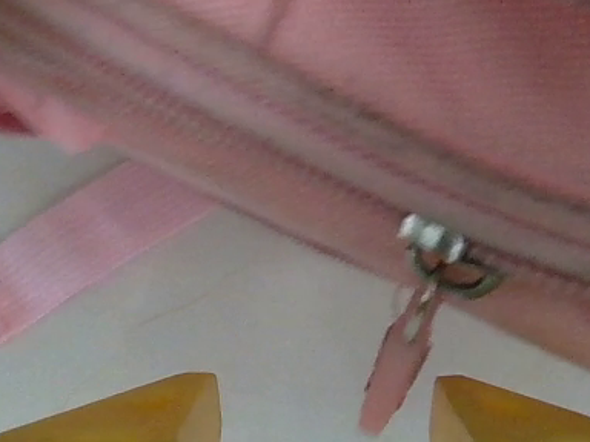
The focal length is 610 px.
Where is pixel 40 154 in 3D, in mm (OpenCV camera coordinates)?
(-77, -20, 185)

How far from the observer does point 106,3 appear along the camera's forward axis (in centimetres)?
7.8

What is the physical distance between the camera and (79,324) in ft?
0.600

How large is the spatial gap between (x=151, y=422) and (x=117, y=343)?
0.108 metres

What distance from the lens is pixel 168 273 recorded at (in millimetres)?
174

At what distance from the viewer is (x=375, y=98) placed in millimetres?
73

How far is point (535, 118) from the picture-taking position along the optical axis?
68mm

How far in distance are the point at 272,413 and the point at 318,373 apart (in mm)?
18

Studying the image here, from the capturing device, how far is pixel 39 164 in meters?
0.185

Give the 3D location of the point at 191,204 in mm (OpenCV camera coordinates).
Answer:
(-29, -5, 171)

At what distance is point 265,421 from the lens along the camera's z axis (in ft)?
0.549

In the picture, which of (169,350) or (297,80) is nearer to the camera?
(297,80)

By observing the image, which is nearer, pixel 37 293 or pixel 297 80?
pixel 297 80

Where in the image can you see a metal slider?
(441, 247)

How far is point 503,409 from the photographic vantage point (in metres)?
0.080

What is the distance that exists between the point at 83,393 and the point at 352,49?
150 mm

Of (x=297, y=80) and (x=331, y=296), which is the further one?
(x=331, y=296)
